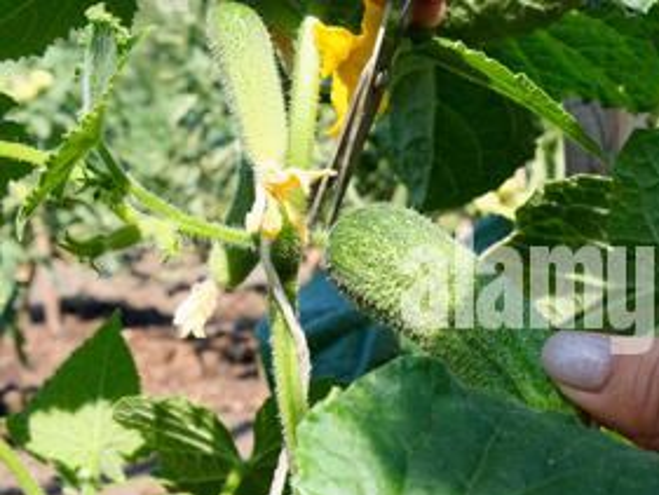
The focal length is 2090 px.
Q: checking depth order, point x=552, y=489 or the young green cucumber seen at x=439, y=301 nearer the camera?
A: point x=552, y=489
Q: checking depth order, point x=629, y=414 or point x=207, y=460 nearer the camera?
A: point x=629, y=414
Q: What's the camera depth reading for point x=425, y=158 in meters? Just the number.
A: 0.786
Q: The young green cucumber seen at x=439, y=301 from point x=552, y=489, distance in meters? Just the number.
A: 0.110
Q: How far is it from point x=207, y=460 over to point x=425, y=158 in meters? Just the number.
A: 0.144
